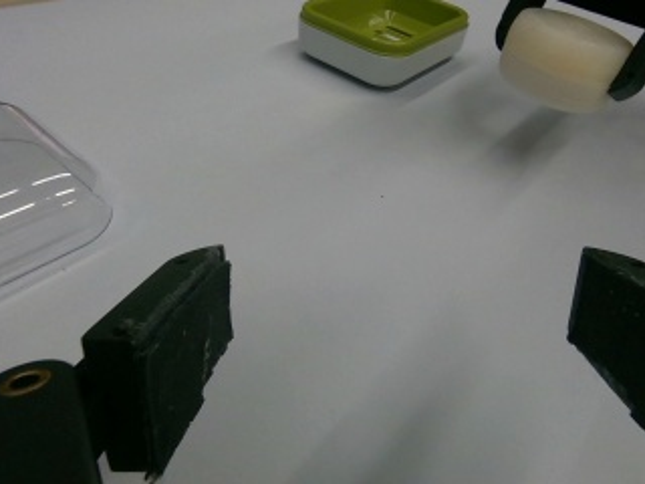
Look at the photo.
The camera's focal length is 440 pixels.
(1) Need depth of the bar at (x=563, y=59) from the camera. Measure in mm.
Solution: Approx. 209 mm.
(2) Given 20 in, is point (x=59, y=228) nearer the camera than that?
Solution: Yes.
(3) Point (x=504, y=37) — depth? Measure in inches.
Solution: Approx. 9.6 in.
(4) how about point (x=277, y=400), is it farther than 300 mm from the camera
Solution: No.
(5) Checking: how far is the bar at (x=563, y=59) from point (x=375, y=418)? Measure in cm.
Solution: Approx. 19.4 cm.
